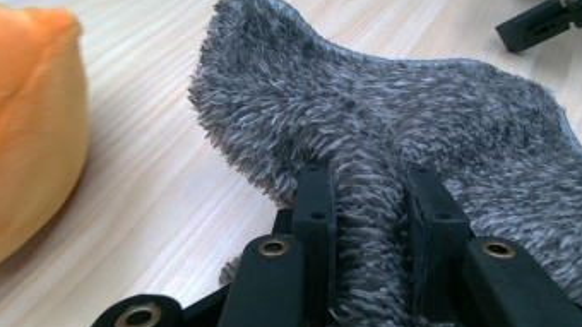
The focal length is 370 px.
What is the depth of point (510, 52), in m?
0.268
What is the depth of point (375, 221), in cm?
9.4
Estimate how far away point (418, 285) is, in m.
0.085
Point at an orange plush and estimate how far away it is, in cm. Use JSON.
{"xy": [28, 84], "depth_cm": 13.7}
